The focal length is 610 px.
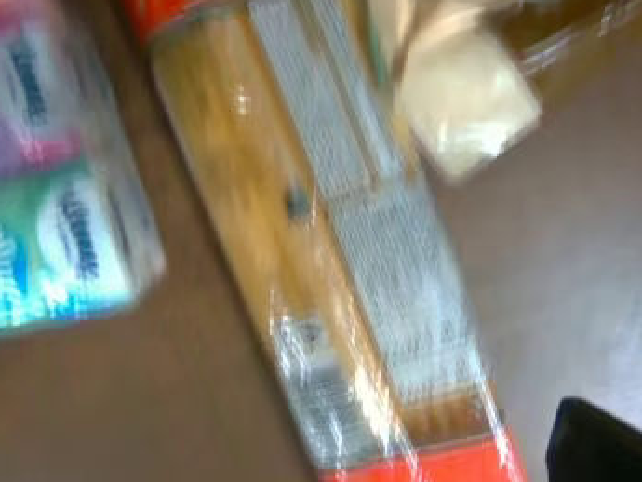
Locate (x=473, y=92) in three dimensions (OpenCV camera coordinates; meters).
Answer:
(0.058, -0.057, 0.237)

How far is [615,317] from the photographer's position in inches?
10.53

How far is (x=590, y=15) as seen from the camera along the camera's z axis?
225 mm

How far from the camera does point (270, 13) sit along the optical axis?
204mm

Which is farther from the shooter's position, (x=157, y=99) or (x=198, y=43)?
(x=157, y=99)

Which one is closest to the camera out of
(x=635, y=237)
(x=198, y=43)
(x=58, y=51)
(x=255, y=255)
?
(x=58, y=51)

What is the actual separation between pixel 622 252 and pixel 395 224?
0.344ft

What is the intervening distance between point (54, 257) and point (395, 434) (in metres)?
0.14

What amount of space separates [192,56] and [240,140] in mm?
35

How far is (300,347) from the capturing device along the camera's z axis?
0.24 m

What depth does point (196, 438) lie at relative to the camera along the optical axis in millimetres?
273

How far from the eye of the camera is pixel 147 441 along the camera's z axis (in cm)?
27.3

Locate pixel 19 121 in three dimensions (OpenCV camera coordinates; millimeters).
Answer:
(-98, -39, 185)

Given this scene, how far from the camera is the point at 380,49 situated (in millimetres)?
227

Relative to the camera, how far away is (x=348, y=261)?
0.23 metres

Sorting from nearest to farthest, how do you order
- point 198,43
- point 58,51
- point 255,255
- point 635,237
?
point 58,51, point 198,43, point 255,255, point 635,237

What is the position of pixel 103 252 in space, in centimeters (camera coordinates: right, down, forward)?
(-7.3, 0.4, 19.6)

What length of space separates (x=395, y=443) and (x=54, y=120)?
0.564 ft

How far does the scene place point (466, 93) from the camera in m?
0.24

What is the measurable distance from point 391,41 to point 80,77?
0.12 m

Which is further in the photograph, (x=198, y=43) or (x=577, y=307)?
(x=577, y=307)

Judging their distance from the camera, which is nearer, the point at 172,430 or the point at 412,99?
the point at 412,99

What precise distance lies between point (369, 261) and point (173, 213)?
0.288ft
